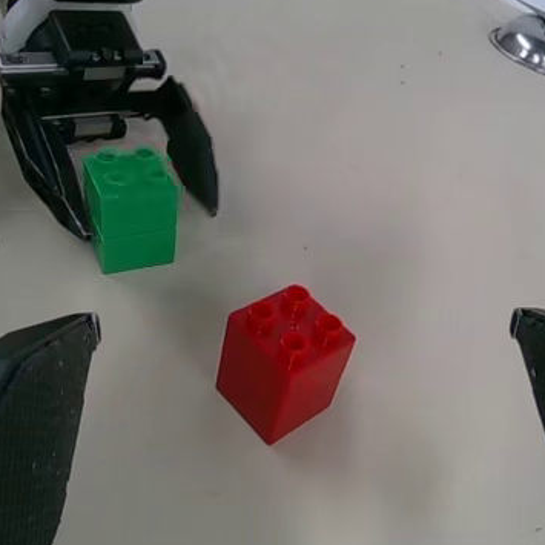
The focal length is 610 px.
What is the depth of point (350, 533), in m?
0.186
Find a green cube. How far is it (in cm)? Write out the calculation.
Location: (131, 191)
Edge pixels: (86, 198), (172, 182)
Apparent size = √((172 - 86)² + (198 - 182)²) = 87 px
Real size ≈ 3.5 cm
Depth = focal length × real size / apparent size = 610 × 3.5 / 87 = 24.5 cm
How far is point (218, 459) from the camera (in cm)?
19.8
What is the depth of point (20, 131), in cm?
25.8
